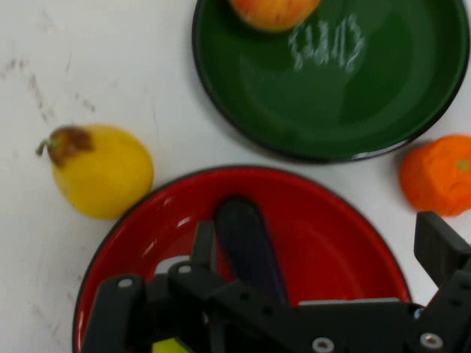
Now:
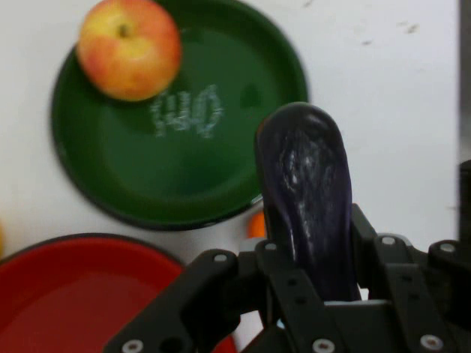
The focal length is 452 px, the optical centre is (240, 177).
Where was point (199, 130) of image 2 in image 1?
[341, 63]
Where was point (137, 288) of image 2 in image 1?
[286, 220]
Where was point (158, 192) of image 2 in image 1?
[300, 126]
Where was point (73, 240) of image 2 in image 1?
[228, 170]
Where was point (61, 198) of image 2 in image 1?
[203, 132]
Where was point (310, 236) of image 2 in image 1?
out of view
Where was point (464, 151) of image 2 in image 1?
out of view
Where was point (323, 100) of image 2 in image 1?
out of view
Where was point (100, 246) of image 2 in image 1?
[255, 177]
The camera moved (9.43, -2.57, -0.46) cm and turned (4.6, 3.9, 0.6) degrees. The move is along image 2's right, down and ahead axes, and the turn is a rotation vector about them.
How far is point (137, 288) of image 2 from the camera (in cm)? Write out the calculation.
Same point in image 1: (286, 220)
Lens distortion: small
Corrected for the turn = (286, 220) rotated by (-4.6, -3.9, -0.6) degrees = (256, 256)
Disparity in x = 256 - 137 = 119 px
Pixels from centre = 256 - 240 = 16 px
Depth = (focal length × move right - pixels from centre × move ahead) / disparity = (452 × 9.43 - 16 × (-0.46)) / 119 = (4262.36 - (-7.36)) / 119 = 4269.72 / 119 = 35.9 cm
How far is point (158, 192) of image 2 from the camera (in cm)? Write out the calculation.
Same point in image 1: (300, 126)
Lens distortion: small
Corrected for the turn = (300, 126) rotated by (-4.6, -3.9, -0.6) degrees = (268, 162)
Disparity in x = 268 - 158 = 110 px
Pixels from centre = 268 - 240 = 28 px
Depth = (focal length × move right - pixels from centre × move ahead) / disparity = (452 × 9.43 - 28 × (-0.46)) / 110 = (4262.36 - (-12.88)) / 110 = 4275.24 / 110 = 38.9 cm
